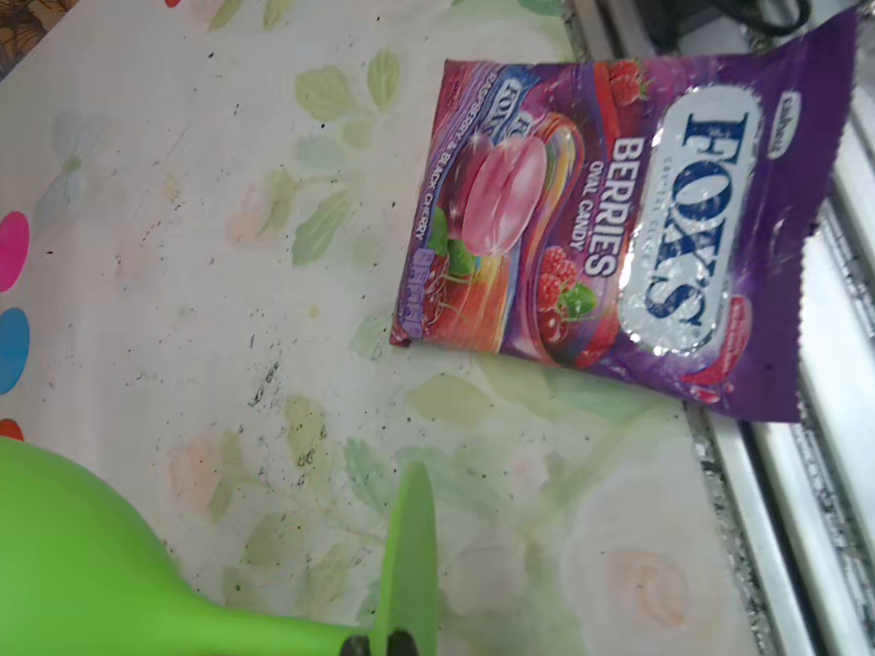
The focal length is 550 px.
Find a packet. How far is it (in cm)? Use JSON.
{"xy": [623, 191], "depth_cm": 21.5}
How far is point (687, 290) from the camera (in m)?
0.200
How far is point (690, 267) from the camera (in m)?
0.200
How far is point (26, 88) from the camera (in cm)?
56.9
